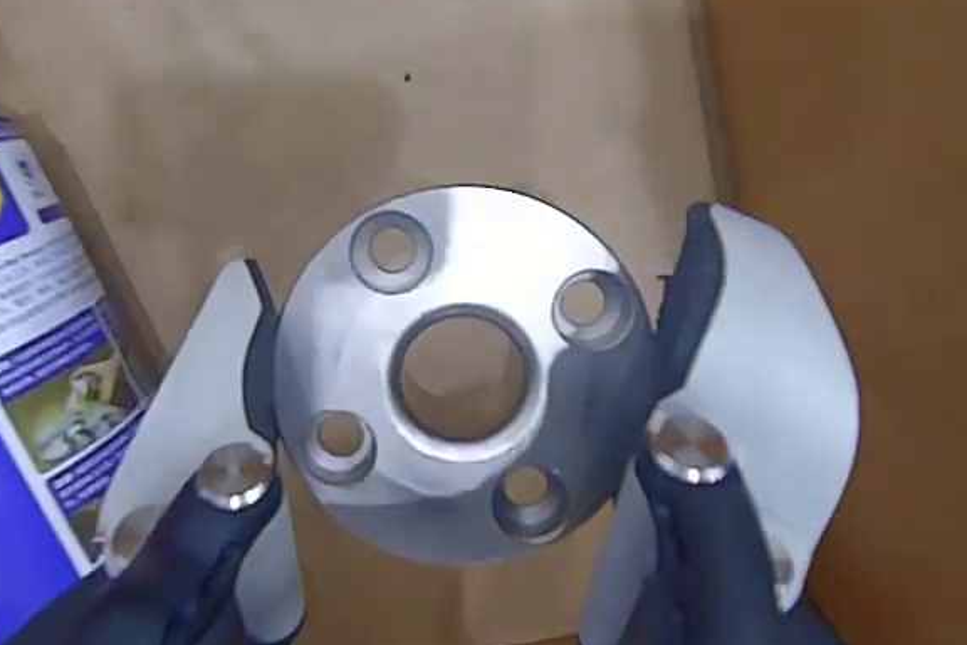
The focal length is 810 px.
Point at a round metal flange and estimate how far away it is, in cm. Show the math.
Pixel: (492, 256)
Endpoints: (463, 187), (463, 563)
Span in the image = 563 − 187 = 376 px
Actual span ≈ 5.2 cm
Depth = focal length × actual span / span in the image = 810 × 5.2 / 376 = 11.2 cm
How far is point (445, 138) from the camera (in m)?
0.196
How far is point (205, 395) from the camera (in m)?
0.100
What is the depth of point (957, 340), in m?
0.125
